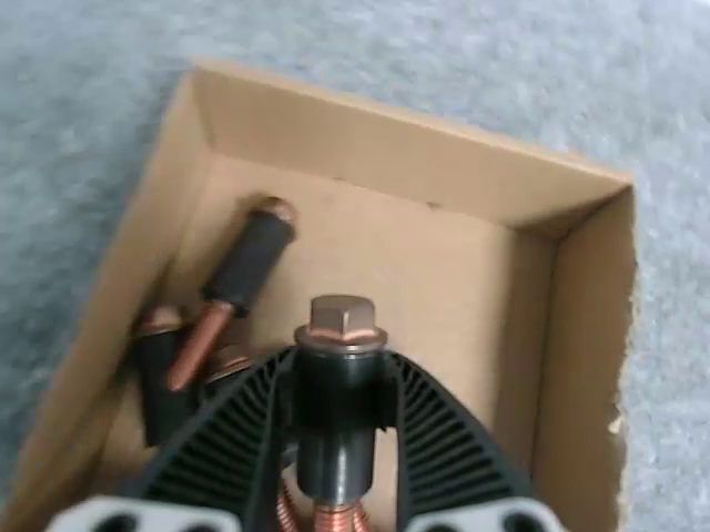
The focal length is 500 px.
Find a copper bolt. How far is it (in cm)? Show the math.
Pixel: (217, 313)
Opposite edges: (171, 389), (224, 302)
Span in the image = √((224 − 171)² + (389 − 302)²) = 102 px
Actual span ≈ 3.2 cm
Depth = focal length × actual span ÷ span in the image = 500 × 3.2 ÷ 102 = 15.7 cm
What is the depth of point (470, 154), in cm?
17.9
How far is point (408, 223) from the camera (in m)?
0.209
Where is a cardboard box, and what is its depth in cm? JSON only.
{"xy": [486, 244], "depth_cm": 21.1}
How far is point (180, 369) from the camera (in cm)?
16.1
